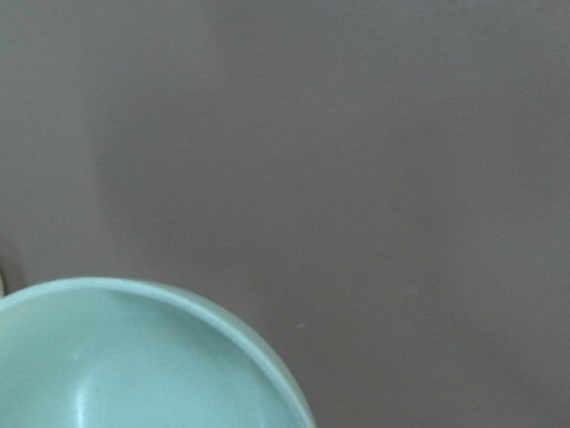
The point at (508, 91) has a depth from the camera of 11.5 inches.
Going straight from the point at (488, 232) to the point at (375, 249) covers 2.7 inches.
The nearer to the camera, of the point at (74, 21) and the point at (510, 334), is the point at (510, 334).
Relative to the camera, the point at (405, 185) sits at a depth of 12.2 inches.
